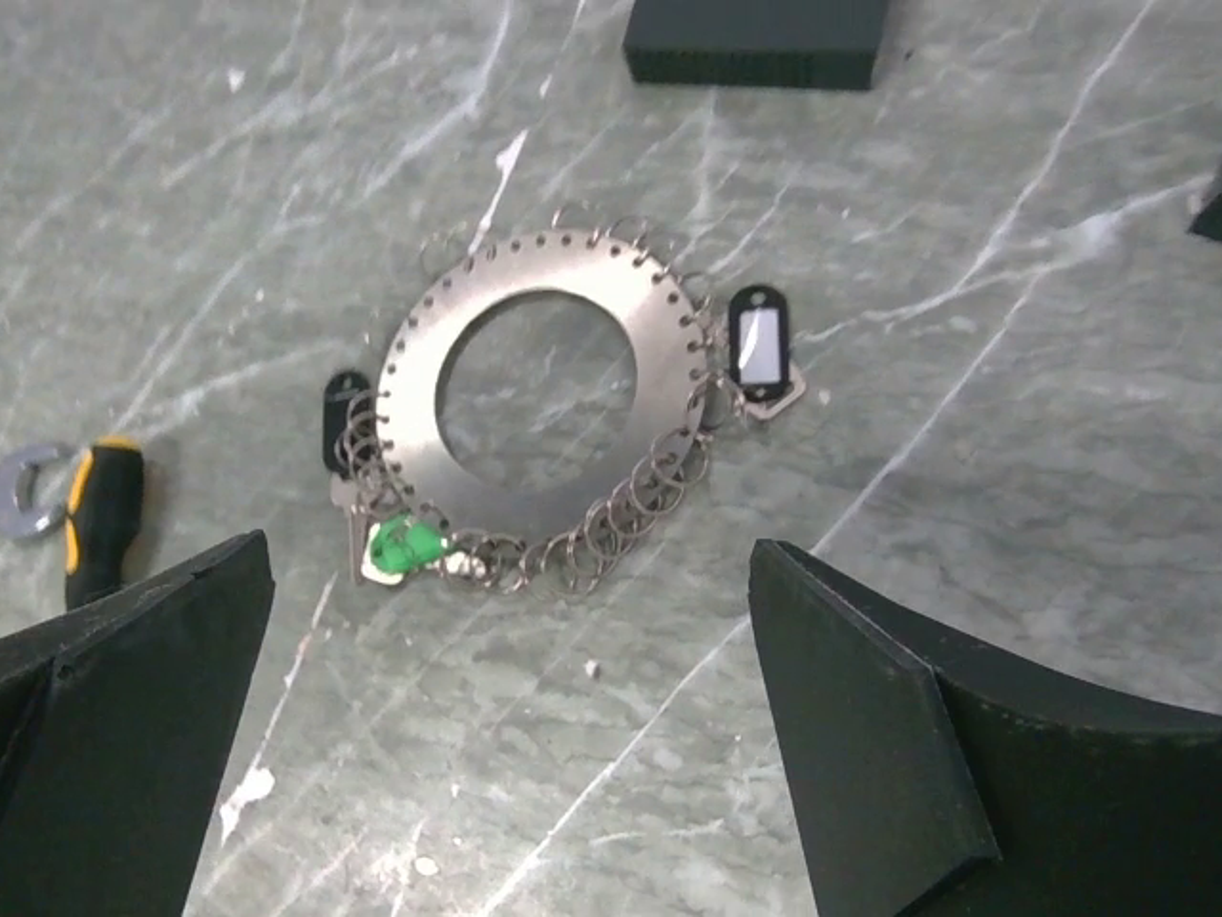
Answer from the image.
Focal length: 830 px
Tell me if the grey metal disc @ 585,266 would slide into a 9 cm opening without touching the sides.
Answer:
no
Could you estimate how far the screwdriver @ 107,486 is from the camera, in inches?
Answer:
14.3 in
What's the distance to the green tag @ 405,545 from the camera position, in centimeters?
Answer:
33.1 cm
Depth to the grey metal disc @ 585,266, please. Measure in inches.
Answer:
13.5 in
